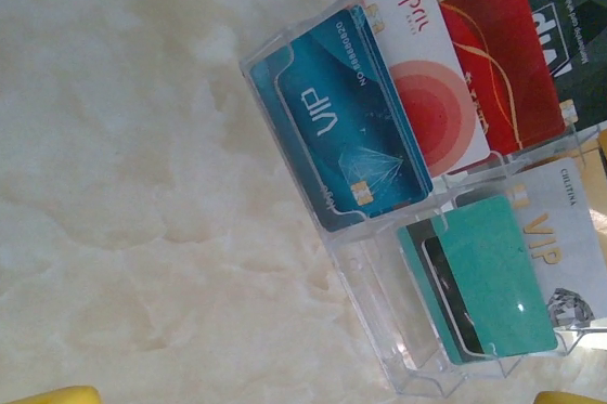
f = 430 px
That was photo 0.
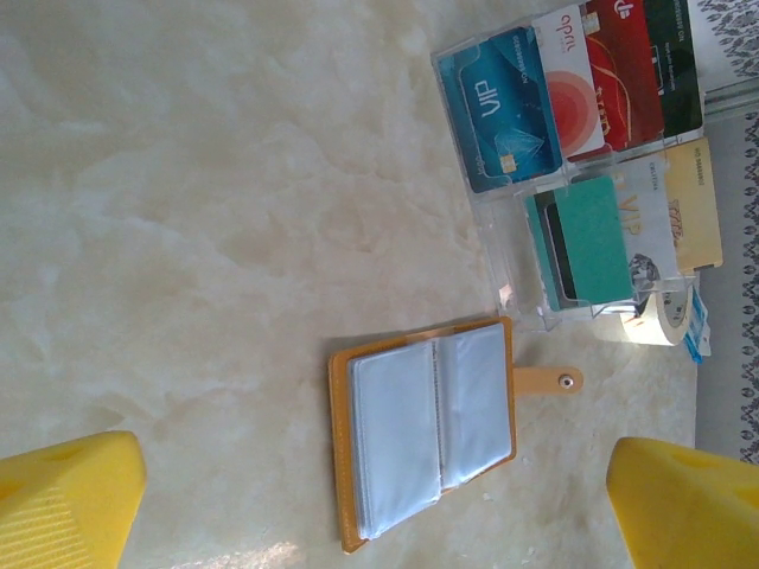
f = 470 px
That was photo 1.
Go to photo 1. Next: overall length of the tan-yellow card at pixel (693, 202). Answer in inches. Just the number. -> 3.3
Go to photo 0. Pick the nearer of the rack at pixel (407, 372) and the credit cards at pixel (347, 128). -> credit cards
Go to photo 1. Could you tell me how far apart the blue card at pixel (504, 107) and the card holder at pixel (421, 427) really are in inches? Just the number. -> 7.9
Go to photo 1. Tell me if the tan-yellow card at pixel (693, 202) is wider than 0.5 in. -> Yes.
